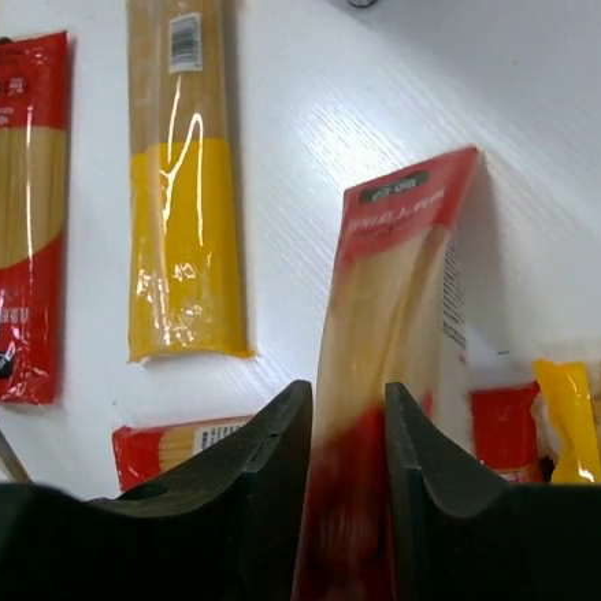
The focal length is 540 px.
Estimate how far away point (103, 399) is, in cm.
40.7
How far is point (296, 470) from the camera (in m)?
0.097
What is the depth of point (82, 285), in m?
0.417
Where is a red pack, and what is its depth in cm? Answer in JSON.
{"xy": [19, 75], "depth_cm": 41.4}
